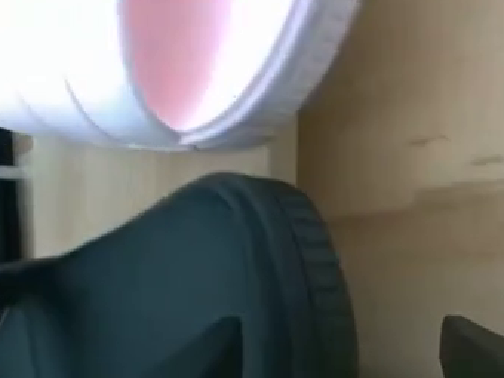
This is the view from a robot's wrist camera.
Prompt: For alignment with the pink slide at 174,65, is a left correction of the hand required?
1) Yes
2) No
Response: 1)

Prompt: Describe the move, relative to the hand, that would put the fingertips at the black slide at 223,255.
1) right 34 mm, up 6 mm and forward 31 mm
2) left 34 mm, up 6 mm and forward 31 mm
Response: 2)

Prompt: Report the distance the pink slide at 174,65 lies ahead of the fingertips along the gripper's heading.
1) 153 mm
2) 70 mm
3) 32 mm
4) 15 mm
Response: 3)

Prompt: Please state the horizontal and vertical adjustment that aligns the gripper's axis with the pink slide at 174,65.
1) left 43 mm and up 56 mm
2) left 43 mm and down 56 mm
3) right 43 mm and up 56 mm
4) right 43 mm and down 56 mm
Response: 1)

